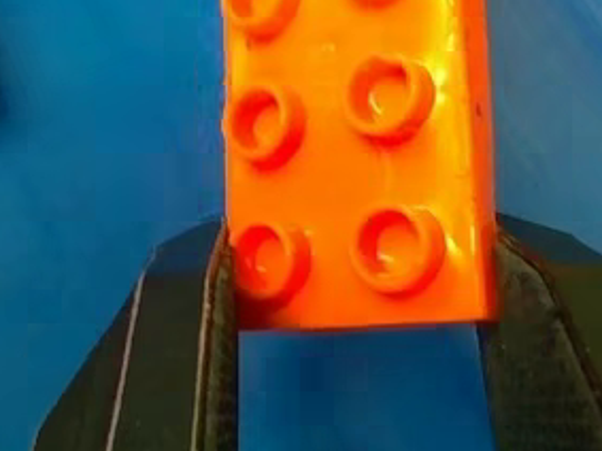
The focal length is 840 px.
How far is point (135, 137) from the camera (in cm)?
14.0
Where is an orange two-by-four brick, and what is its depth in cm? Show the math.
Location: (358, 49)
Opposite edges: (223, 44), (487, 36)
Span in pixels = √((487 - 223)² + (44 - 36)²) = 264 px
Real span ≈ 3.0 cm
Depth = focal length × real span / span in pixels = 840 × 3.0 / 264 = 9.5 cm
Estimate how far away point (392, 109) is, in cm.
8.9
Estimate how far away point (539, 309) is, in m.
0.073
